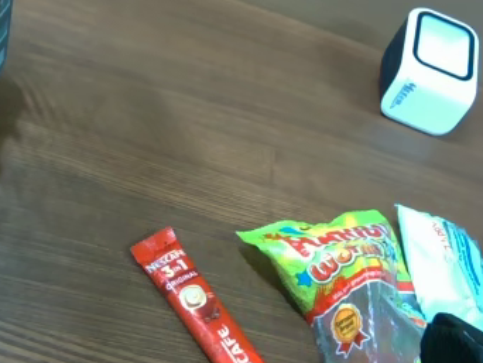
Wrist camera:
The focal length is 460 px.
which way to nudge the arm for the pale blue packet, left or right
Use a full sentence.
Relative to the end effector, the pale blue packet falls on the right.
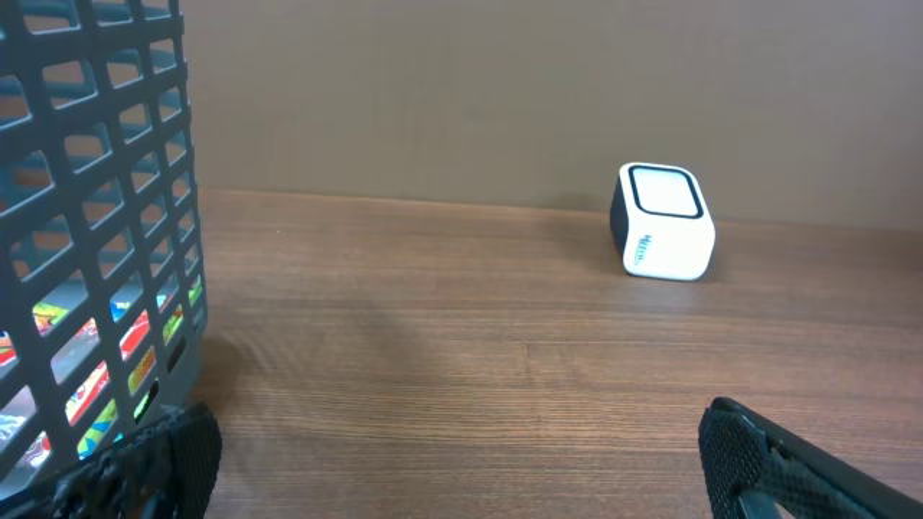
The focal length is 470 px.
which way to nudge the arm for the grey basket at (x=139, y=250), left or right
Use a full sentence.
Relative to the end effector, the grey basket falls on the left.
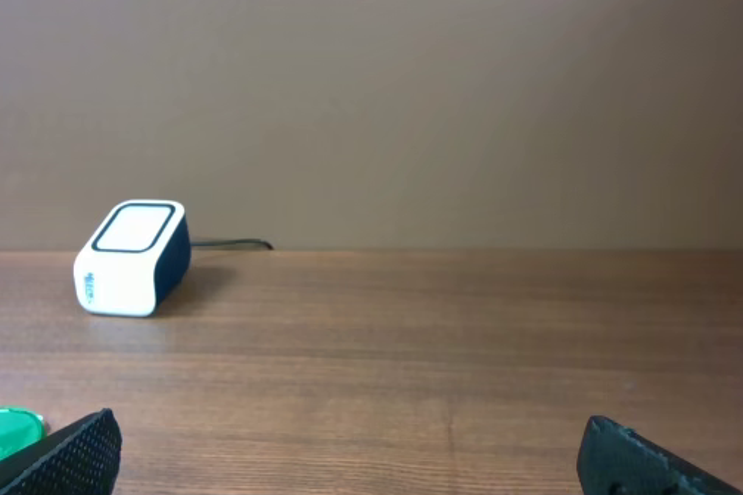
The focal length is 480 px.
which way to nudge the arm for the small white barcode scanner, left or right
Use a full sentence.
Relative to the end effector, the small white barcode scanner falls on the left.
